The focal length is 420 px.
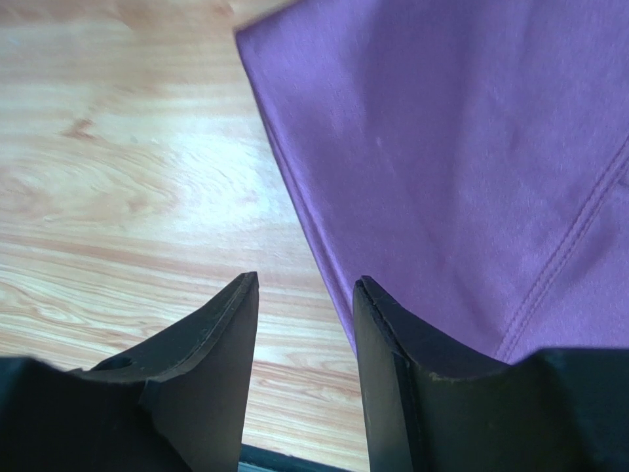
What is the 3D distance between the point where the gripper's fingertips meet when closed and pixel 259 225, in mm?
84

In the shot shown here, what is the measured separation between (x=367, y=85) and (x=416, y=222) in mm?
67

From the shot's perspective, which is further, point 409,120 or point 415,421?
point 409,120

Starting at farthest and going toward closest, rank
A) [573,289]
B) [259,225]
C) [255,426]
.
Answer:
[255,426]
[259,225]
[573,289]

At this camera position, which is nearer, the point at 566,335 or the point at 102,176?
the point at 566,335

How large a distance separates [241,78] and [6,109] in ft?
0.514

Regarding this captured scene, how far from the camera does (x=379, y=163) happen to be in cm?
19.9

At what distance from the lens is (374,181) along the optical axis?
7.97 inches

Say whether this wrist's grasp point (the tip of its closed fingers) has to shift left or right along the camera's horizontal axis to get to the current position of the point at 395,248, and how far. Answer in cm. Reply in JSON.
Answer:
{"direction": "right", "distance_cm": 4.4}

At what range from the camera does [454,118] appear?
0.606 feet

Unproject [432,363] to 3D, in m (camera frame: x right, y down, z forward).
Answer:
(0.020, 0.022, 0.072)

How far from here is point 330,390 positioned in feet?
0.816

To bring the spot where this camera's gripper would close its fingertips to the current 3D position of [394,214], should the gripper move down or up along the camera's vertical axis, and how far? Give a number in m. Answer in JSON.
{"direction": "up", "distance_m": 0.027}

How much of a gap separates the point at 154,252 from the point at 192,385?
0.200 m

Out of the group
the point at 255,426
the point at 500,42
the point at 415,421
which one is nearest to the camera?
the point at 415,421

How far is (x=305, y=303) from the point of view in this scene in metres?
0.234

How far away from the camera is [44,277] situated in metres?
0.284

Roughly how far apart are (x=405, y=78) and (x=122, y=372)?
164 millimetres

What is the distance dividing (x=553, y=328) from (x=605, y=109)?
100 millimetres

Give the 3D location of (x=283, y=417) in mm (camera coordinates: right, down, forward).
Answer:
(-20, 114, 265)

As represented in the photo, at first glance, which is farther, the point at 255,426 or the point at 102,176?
the point at 255,426

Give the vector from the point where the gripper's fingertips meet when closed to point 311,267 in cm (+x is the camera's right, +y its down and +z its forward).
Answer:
(0.2, 0.0, 7.7)

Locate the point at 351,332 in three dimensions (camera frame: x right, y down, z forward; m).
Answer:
(0.020, 0.053, 0.232)

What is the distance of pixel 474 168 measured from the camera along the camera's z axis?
18.9 centimetres

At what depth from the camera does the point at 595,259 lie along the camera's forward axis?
0.615 ft

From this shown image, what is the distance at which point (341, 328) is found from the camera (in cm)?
23.3

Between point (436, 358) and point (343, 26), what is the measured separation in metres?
0.156
